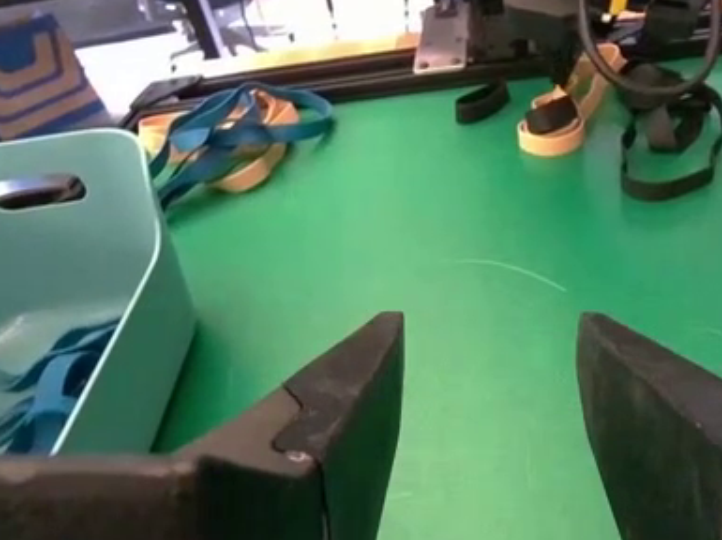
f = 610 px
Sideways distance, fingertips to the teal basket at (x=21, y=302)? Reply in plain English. The side offset from the fingertips to the teal basket at (x=21, y=302) works out to 273 millimetres to the left.
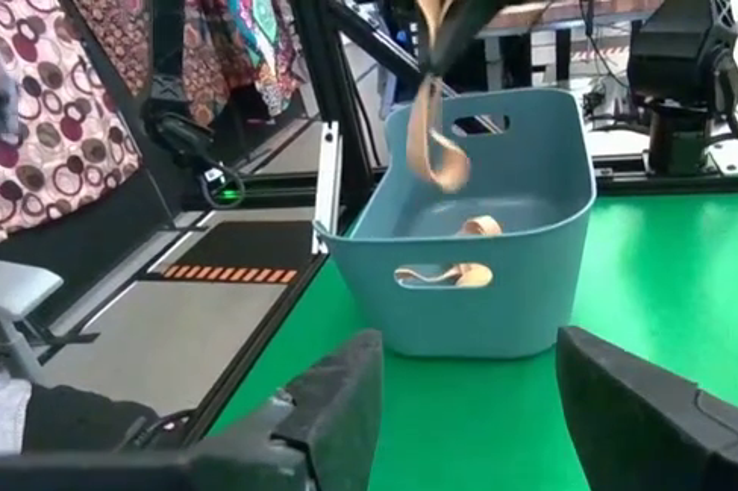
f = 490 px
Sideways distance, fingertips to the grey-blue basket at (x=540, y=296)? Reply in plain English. The side offset from the fingertips to the grey-blue basket at (x=540, y=296) works out to 67 millimetres to the right.
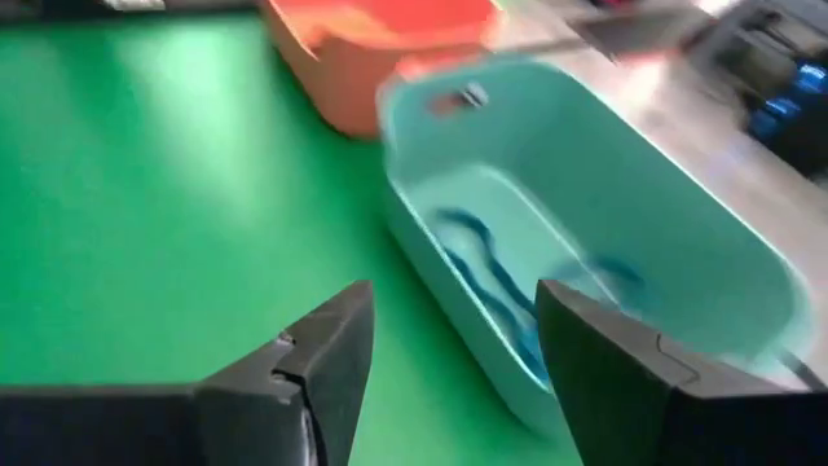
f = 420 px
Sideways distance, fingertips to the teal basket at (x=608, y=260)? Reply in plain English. The side offset from the fingertips to the teal basket at (x=608, y=260) works out to 163 millimetres to the right.
